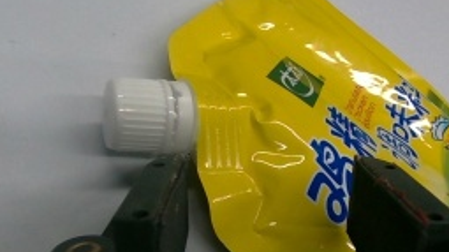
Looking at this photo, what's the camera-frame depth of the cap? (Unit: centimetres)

9.9cm

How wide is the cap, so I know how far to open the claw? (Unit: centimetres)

2.4cm

